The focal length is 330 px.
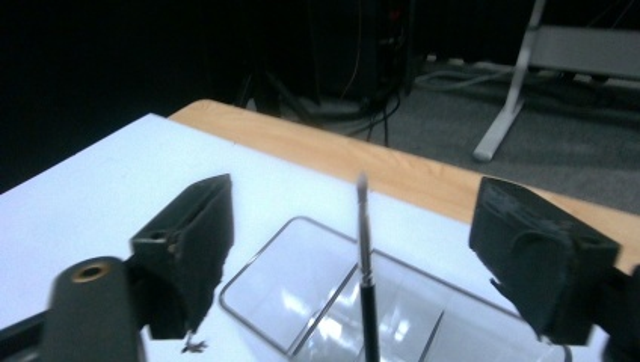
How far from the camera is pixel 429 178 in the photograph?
367mm

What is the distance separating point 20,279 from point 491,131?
1.48m

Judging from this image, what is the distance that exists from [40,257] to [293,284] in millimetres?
258

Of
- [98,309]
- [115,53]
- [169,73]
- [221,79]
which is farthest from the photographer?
[221,79]

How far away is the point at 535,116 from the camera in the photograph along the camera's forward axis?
57.46 inches

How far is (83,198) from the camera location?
1.253 feet

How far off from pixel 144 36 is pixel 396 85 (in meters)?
1.16

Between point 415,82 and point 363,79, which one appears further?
point 415,82

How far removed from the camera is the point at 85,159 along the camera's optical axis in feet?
1.47

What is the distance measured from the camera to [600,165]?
3.916 feet

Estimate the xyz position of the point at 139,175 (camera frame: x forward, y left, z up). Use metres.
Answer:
(0.404, 0.222, 0.006)

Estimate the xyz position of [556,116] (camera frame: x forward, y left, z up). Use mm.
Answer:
(1441, -1048, 282)

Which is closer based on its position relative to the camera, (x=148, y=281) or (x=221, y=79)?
(x=148, y=281)

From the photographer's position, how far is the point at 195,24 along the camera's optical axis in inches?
48.40

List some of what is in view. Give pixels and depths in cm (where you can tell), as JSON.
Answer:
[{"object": "organizer", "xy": [302, 294], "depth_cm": 25.7}, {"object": "pen", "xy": [364, 249]}]

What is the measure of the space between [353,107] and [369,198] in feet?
4.67

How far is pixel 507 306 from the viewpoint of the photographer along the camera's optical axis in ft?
0.76

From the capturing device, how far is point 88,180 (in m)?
0.41
